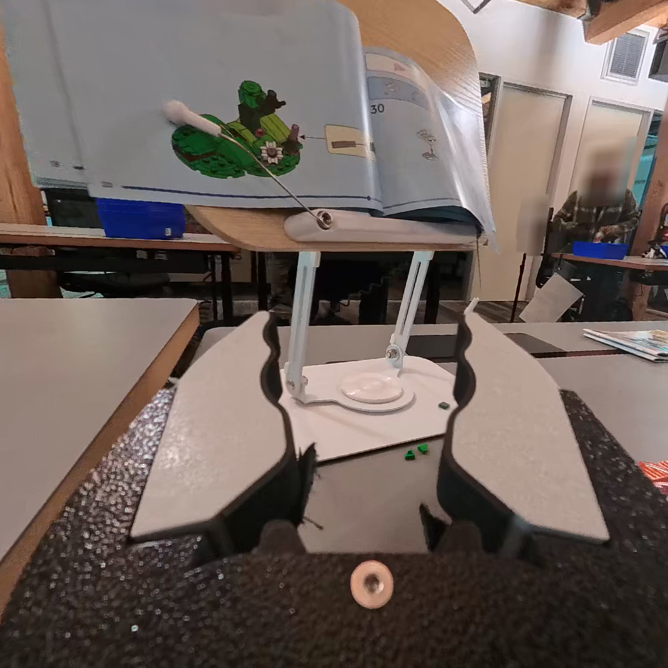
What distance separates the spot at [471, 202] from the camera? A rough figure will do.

28 centimetres

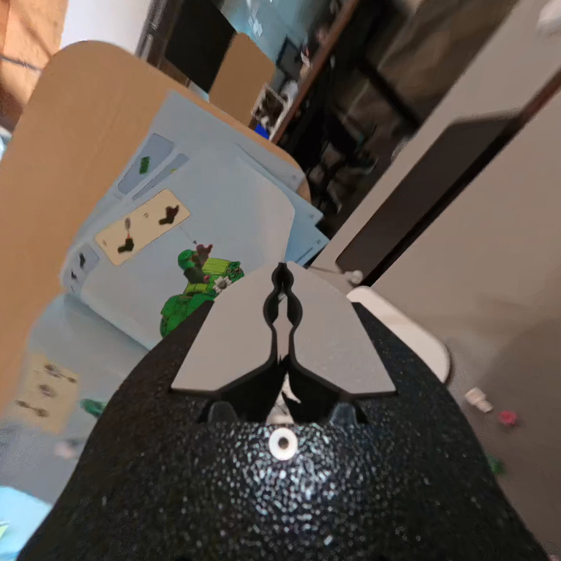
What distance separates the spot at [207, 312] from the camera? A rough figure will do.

9 centimetres

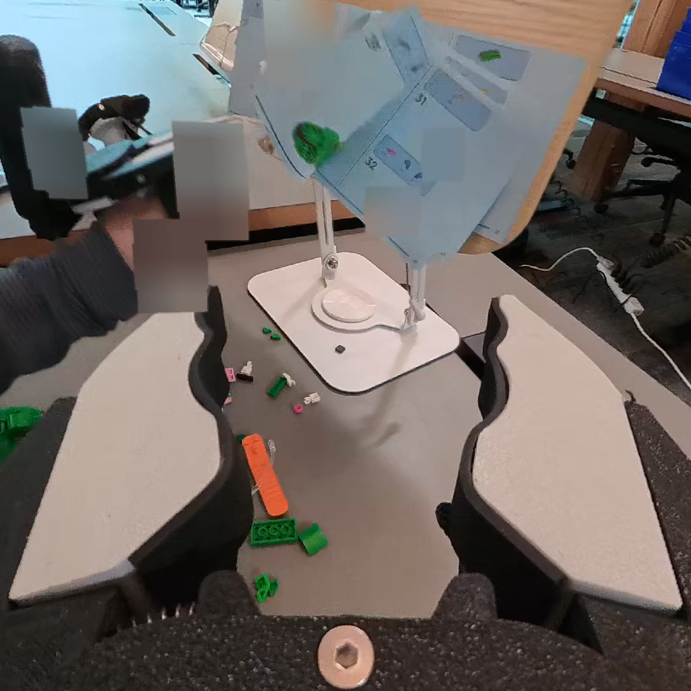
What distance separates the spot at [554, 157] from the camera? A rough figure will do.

31 centimetres

